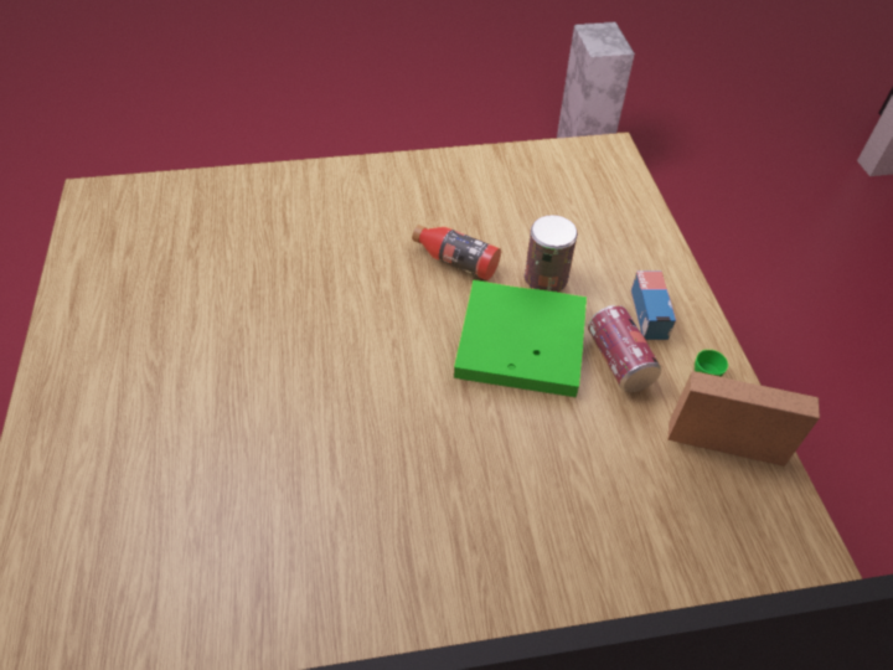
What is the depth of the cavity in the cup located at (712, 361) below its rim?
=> 3 cm
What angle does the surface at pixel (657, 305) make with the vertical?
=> 90°
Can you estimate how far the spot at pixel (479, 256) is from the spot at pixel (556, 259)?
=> 13 cm
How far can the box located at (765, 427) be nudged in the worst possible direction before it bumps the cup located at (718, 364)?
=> 8 cm
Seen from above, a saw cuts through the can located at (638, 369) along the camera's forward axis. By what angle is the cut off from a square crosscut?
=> 73°
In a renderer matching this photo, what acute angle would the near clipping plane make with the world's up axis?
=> 50°
